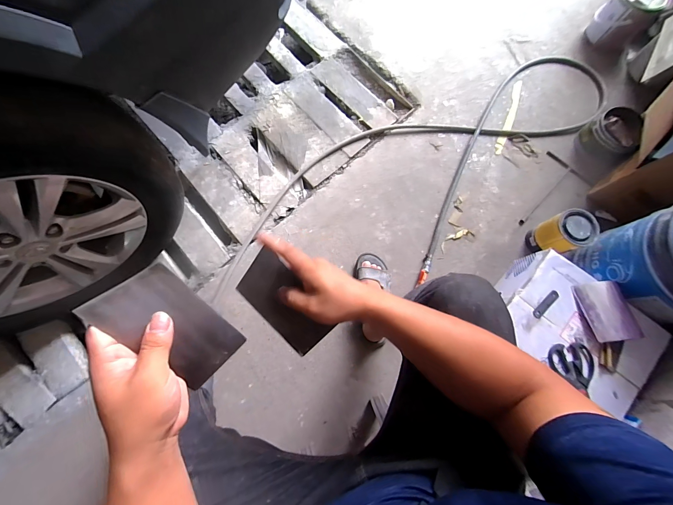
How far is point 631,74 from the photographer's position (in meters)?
1.131

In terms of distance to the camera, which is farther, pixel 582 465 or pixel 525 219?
pixel 525 219

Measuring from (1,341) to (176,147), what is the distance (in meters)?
0.780

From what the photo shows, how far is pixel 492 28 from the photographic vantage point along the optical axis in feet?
3.868

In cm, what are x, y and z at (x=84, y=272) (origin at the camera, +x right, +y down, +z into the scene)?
(-67.4, 5.5, 77.1)

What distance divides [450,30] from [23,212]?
4.778 ft

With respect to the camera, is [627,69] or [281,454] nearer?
[281,454]

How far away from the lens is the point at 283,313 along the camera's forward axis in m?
0.373

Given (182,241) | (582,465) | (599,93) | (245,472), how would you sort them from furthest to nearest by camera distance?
(599,93) > (182,241) > (245,472) > (582,465)

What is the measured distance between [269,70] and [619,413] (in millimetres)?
1673

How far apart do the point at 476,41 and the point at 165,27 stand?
118.3 centimetres

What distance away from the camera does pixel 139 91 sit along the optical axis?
0.479 metres

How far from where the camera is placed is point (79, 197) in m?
0.637

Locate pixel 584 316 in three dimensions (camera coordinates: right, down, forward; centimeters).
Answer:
(60.8, 15.8, 71.4)

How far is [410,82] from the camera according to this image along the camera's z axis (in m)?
1.118

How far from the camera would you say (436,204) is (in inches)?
38.41

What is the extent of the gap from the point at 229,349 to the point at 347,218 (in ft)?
2.216

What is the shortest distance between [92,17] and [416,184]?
2.809 feet

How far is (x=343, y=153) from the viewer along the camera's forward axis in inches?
39.73

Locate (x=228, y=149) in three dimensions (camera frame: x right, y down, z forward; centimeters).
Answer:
(-37.8, -35.9, 101.1)

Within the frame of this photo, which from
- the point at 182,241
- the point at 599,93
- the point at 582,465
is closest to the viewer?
the point at 582,465

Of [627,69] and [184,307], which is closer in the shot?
[184,307]

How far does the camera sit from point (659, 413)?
0.636 m
